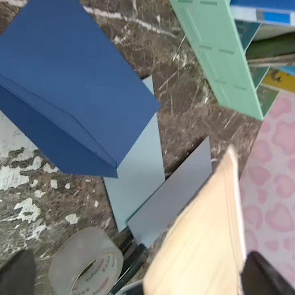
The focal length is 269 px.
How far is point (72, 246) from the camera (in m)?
0.372
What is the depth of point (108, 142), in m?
0.360
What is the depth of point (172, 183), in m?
0.495
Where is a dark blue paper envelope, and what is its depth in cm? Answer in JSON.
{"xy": [62, 73], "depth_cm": 29.1}
